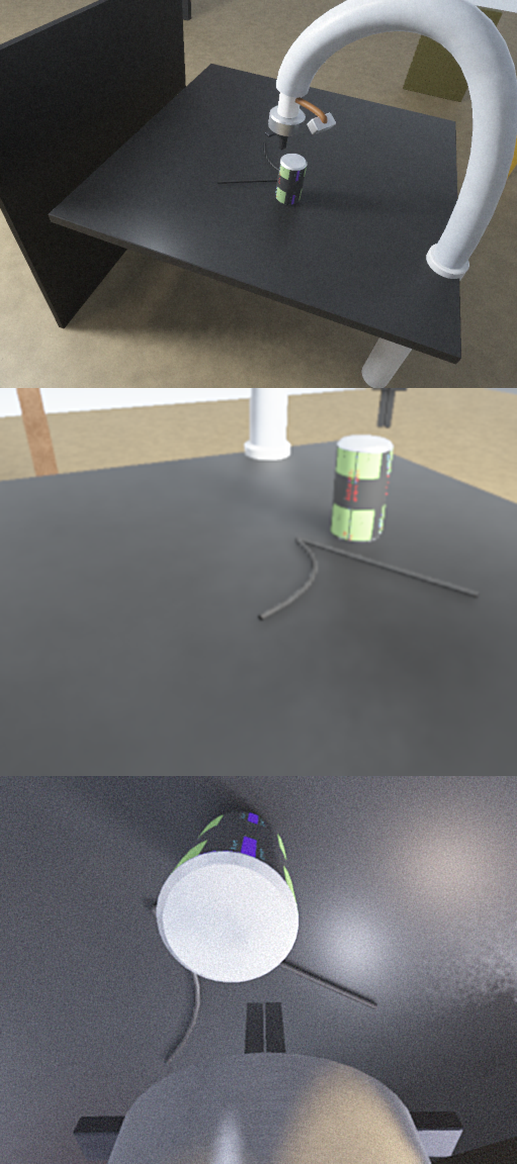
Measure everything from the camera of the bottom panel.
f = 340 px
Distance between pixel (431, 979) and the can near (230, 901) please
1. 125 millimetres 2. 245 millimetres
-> 2.
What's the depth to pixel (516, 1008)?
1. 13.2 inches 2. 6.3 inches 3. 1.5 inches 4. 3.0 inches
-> 1.
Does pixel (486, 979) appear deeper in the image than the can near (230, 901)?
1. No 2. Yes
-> 2.
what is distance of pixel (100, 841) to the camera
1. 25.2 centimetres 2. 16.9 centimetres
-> 1.
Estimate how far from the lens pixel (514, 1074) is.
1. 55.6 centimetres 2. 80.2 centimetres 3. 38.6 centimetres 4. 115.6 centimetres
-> 3.
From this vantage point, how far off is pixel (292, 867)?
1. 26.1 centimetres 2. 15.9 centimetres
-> 1.
